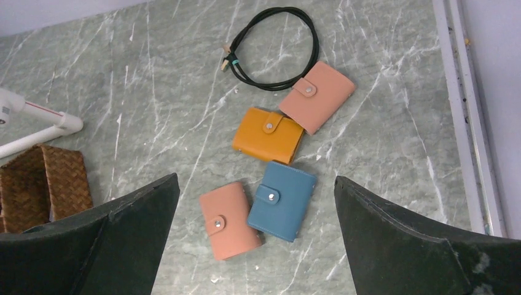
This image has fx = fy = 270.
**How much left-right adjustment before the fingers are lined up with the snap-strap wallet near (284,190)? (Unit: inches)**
right 1.4 in

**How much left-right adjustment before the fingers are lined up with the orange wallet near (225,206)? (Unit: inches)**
left 2.3 in

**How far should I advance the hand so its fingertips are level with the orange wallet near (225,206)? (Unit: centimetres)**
11.5 cm

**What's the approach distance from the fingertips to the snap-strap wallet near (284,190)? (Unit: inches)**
5.0 in

